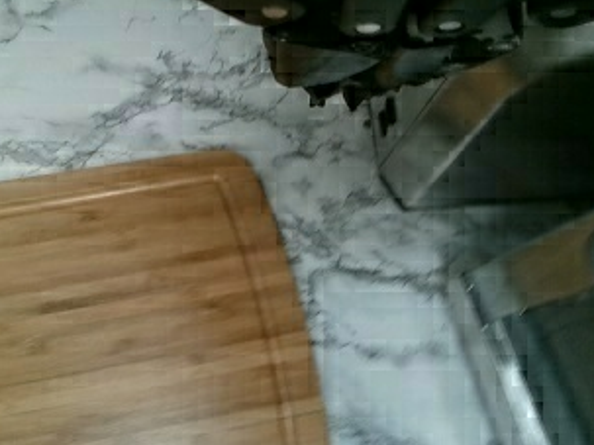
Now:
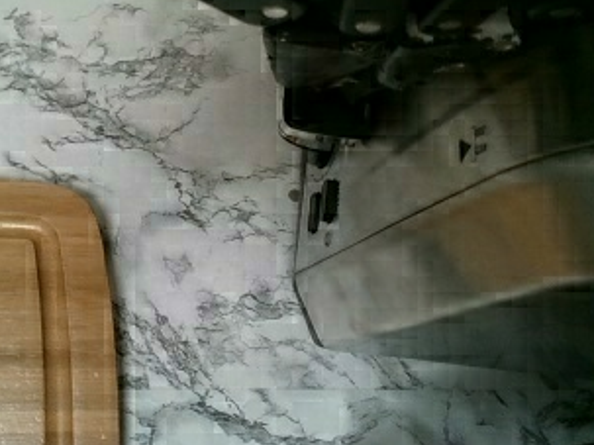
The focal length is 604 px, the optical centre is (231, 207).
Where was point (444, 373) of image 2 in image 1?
[495, 217]
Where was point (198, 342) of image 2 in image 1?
[326, 229]
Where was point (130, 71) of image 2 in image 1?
[241, 71]
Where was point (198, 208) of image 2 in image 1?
[305, 148]
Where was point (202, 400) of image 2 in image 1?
[338, 263]
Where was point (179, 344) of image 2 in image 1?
[314, 233]
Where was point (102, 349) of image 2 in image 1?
[271, 239]
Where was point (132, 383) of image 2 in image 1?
[292, 261]
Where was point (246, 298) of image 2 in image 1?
[350, 197]
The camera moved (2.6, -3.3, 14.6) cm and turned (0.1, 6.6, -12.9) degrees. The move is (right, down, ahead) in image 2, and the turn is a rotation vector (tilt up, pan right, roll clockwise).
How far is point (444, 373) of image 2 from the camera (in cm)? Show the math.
In image 1: (495, 217)
Lens distortion: small
Corrected for the turn = (495, 217) rotated by (-0.1, -6.6, 12.9) degrees = (408, 266)
Disparity in y = 266 − 373 = -107 px
Pixels from centre = 266 − 207 = 59 px
Depth = (focal length × move down − pixels from centre × move ahead) / disparity = (604 × (-3.3) − 59 × 14.6) / (-107) = (-1993.2 − 861.4) / (-107) = -2854.6 / (-107) = 26.7 cm
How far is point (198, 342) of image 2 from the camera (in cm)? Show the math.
In image 1: (326, 229)
Lens distortion: small
Corrected for the turn = (326, 229) rotated by (-0.1, -6.6, 12.9) degrees = (249, 242)
Disparity in y = 242 − 342 = -100 px
Pixels from centre = 242 − 207 = 35 px
Depth = (focal length × move down − pixels from centre × move ahead) / disparity = (604 × (-3.3) − 35 × 14.6) / (-100) = (-1993.2 − 511) / (-100) = -2504.2 / (-100) = 25.0 cm
